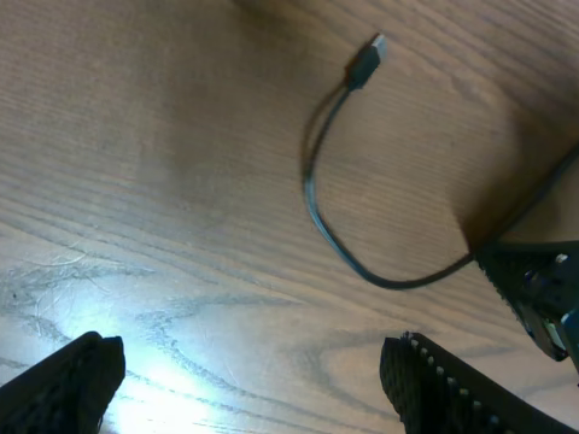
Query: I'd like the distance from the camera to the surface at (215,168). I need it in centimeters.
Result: Somewhere near 26 centimeters.
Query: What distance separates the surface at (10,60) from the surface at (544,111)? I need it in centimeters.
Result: About 39 centimeters.
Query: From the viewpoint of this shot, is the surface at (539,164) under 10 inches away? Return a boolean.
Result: False
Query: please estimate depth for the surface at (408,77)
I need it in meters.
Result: Maybe 0.30 meters.
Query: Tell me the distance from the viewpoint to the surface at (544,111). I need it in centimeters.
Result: Its depth is about 34 centimeters.
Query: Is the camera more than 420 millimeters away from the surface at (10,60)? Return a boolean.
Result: False
